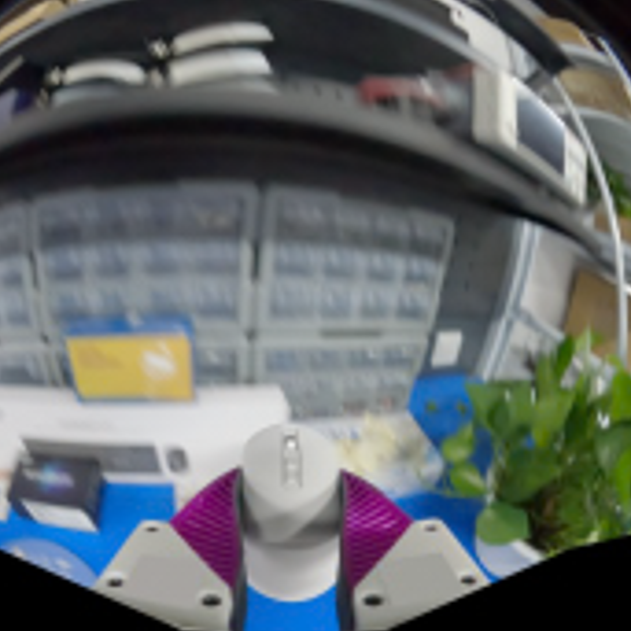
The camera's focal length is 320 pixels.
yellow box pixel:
(x=130, y=367)
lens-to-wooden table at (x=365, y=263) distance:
not in this picture
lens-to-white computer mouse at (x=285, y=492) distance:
4.6 inches
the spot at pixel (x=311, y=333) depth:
17.1 inches
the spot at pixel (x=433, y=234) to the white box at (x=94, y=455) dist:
22.1 inches
